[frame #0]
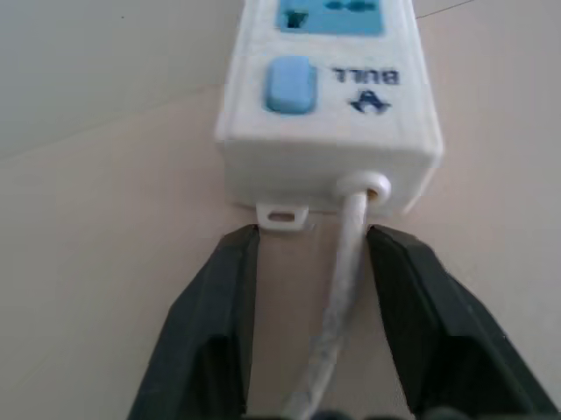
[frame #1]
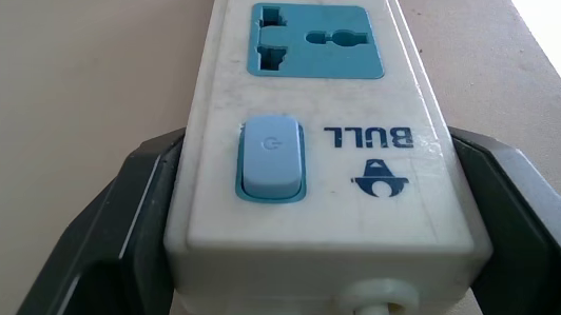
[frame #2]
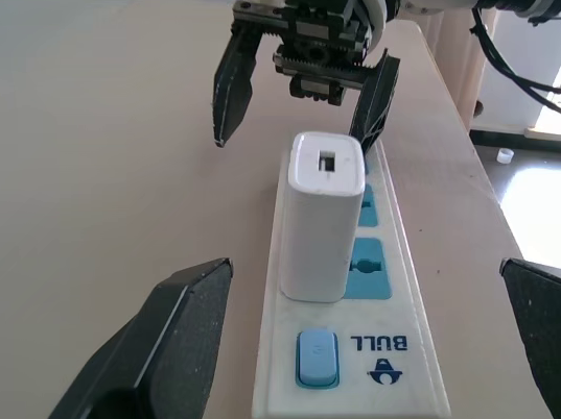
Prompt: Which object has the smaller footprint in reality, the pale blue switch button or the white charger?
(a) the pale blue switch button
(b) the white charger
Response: a

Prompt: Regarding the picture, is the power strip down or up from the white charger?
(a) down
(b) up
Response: a

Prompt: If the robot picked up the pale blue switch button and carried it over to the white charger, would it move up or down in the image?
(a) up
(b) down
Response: a

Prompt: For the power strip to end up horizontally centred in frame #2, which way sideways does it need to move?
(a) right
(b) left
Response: b

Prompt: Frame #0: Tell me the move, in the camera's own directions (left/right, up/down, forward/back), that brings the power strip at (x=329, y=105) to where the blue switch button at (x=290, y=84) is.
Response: left by 0.4 in, up by 0.2 in, forward by 0.0 in

